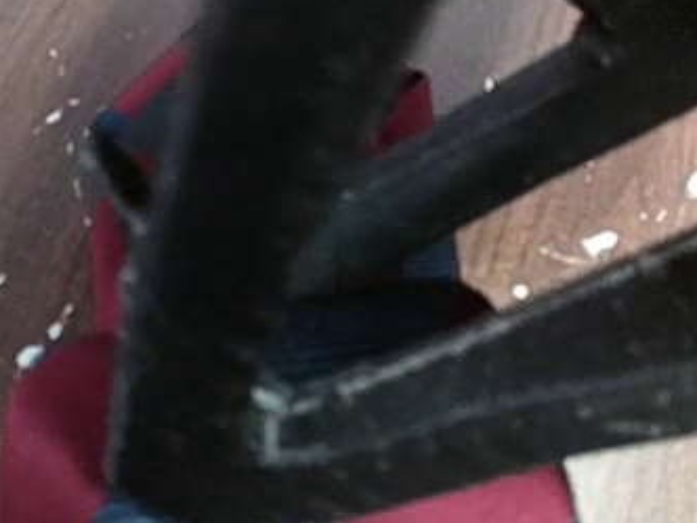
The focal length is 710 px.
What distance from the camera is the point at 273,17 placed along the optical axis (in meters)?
0.029

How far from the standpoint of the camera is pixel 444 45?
0.153 m

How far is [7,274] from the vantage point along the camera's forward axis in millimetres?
121

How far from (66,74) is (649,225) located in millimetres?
128

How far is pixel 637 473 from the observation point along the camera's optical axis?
121 millimetres

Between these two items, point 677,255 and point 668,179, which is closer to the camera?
point 677,255

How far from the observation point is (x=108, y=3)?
0.147 metres

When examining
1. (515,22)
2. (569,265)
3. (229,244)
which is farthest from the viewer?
(515,22)

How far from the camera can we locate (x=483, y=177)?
0.085 metres

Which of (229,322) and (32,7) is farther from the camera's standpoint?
(32,7)

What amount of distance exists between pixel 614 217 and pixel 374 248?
3.02 inches

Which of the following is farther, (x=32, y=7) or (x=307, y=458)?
(x=32, y=7)

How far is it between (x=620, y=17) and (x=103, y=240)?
0.297 ft

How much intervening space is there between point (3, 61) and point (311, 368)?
0.114 meters

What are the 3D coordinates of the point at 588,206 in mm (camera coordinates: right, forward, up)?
(50, 142, 12)

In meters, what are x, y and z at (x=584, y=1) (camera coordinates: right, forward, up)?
(0.027, 0.076, 0.031)

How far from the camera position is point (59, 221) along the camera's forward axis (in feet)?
0.413

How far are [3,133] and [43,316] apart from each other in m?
0.041

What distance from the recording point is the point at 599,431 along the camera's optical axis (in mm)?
46

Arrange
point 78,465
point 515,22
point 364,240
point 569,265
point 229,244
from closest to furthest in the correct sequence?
point 229,244, point 78,465, point 364,240, point 569,265, point 515,22

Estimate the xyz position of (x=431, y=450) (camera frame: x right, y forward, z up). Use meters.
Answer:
(0.006, 0.050, -0.014)

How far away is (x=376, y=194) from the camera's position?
3.37 inches

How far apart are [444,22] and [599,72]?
8.5cm
